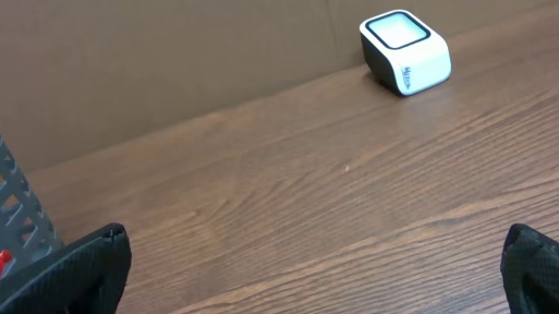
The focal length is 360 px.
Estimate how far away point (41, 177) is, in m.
0.578
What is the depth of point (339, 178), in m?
0.387
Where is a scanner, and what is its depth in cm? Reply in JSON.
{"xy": [405, 52], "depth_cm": 48.6}
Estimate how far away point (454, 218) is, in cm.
30.2
